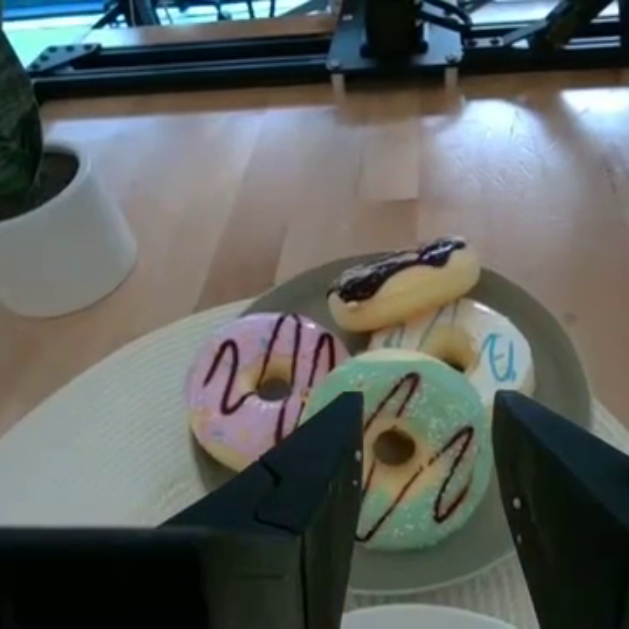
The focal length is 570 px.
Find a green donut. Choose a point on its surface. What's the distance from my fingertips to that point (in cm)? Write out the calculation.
Where the fingertips would meet: at (434, 419), depth ≈ 11.0 cm
Green donut: at (425, 434), depth ≈ 22.4 cm
Ahead = object depth − fingertip depth = 22.4 − 11.0 = 11.4 cm
Right of the fingertips ≈ 0.7 cm
Down from the fingertips ≈ 2.6 cm
Total distance = √(ahead² + right² + down²) = √(11.4² + 0.7² + 2.6²) = 11.7 cm
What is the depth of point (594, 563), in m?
0.073
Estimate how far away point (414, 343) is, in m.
0.276
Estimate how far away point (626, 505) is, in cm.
6.5
